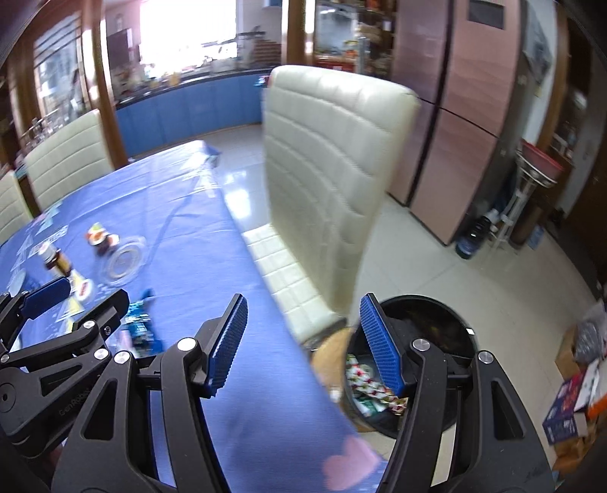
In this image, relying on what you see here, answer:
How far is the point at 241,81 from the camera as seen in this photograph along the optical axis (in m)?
2.395

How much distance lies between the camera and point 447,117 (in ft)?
3.224

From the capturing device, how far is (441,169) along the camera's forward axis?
117.0 cm

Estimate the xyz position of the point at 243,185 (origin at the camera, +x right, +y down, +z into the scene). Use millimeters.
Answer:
(-479, -470, 1815)

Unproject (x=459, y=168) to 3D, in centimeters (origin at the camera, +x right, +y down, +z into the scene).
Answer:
(88.2, -41.9, 105.0)

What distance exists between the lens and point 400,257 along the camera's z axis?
1.296 meters

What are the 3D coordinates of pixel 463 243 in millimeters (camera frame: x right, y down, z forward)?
(1055, -3, 1278)

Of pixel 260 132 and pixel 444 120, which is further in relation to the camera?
pixel 260 132

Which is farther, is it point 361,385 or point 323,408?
point 361,385

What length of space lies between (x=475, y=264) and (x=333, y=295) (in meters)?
1.308

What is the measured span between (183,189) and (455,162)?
132.6cm

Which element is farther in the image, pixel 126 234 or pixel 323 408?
pixel 126 234

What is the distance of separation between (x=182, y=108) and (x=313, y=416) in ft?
10.479

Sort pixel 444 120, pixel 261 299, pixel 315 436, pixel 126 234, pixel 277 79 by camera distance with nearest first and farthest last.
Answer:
1. pixel 315 436
2. pixel 261 299
3. pixel 126 234
4. pixel 277 79
5. pixel 444 120

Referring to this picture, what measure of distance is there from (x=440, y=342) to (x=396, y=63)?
1594 mm

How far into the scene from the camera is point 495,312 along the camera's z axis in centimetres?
100.7

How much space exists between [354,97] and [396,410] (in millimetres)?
576

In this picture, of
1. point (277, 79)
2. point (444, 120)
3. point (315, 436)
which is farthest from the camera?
point (444, 120)

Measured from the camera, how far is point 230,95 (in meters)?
2.461

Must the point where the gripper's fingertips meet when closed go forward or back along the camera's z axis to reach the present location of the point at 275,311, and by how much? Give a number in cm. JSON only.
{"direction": "forward", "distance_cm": 12.1}

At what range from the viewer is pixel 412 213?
5.170ft

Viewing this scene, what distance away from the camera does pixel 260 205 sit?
1.642 m

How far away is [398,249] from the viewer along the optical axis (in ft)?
4.383

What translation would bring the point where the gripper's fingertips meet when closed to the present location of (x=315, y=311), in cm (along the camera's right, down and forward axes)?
(3.1, 13.5, 45.1)

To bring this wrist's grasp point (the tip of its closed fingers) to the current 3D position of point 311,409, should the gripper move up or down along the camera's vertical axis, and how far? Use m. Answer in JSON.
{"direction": "down", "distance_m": 0.115}

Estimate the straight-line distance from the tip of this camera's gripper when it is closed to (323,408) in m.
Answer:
0.128

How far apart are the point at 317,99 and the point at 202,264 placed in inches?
13.23
